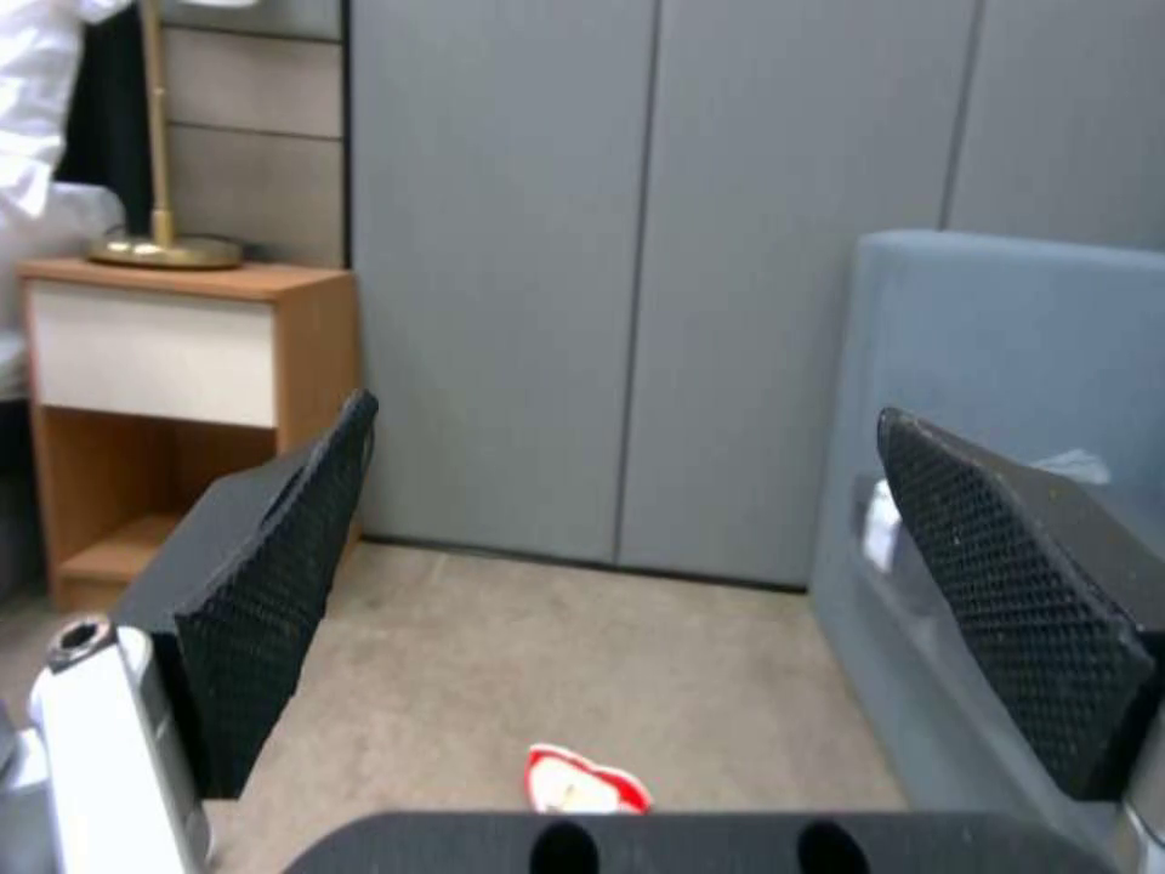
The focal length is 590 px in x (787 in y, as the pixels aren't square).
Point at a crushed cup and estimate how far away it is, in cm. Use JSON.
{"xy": [584, 783], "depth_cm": 70.0}
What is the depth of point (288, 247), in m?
1.14
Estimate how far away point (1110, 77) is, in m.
1.03
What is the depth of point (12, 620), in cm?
92.2
